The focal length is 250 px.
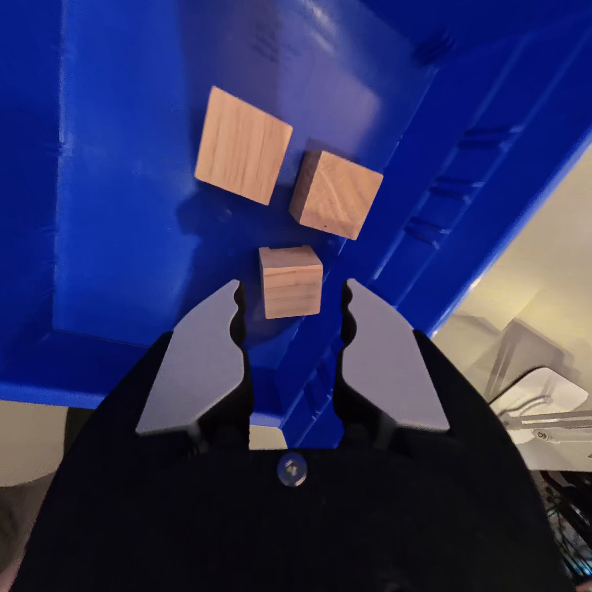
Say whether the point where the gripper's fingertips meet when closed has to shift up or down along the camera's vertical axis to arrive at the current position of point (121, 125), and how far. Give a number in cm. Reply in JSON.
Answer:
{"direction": "up", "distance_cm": 8.8}

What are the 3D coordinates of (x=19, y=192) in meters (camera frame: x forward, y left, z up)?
(0.123, 0.137, 0.051)

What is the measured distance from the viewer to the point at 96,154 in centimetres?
14.1

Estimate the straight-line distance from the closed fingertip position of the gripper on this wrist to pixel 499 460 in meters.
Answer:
0.11

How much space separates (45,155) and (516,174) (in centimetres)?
22.5

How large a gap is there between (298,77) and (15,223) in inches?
6.66

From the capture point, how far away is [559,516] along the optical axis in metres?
3.36

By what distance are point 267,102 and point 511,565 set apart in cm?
19.3

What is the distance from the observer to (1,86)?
0.326 feet

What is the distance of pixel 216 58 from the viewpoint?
5.15 inches

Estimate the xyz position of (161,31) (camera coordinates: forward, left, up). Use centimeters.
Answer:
(12.2, 6.6, 13.0)

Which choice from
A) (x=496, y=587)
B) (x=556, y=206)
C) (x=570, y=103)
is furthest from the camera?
(x=556, y=206)

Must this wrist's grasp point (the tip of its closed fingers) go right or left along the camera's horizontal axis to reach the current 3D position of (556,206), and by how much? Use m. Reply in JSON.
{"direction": "right", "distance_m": 0.233}

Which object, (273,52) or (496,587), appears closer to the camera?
(496,587)

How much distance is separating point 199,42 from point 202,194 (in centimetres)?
7.3

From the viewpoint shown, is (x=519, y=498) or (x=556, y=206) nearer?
(x=519, y=498)

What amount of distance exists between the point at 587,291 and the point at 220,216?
1.568 ft

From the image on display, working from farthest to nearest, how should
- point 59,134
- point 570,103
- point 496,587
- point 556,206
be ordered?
point 556,206
point 59,134
point 570,103
point 496,587

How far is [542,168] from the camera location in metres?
0.10

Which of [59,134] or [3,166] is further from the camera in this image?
[59,134]

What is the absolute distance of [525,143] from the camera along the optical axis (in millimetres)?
102

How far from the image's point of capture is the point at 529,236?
0.763ft

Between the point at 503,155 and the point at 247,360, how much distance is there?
0.14m

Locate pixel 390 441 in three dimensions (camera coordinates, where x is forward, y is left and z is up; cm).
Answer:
(6.4, -2.4, -3.8)

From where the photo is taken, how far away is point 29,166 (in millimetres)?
123

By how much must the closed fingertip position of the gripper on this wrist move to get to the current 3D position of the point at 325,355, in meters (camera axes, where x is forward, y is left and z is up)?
(0.040, -0.023, -0.051)

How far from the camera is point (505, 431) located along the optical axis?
61 millimetres
